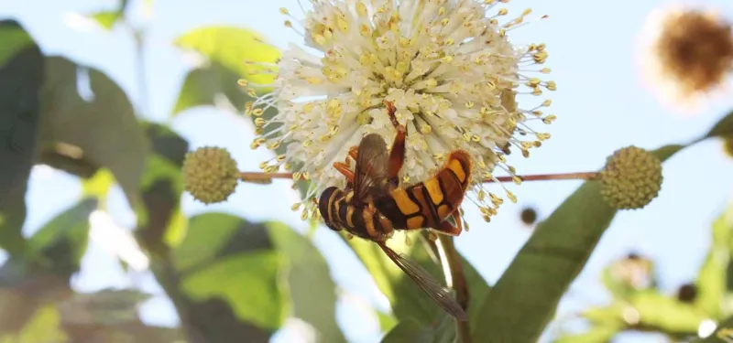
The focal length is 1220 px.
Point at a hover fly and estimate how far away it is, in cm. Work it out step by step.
Position in the image: (397, 204)
Opposite edges: (349, 151), (464, 319)
Size in the image = √((464 - 349)² + (319 - 151)²) = 204 px
True size ≈ 2.4 cm
Depth = focal length · true size / size in the image = 1220 · 2.4 / 204 = 14.4 cm
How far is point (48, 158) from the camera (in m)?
0.208
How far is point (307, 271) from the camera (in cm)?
20.1
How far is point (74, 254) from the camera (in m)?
0.208
